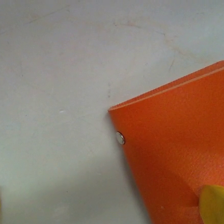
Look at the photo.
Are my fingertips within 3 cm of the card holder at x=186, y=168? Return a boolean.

false

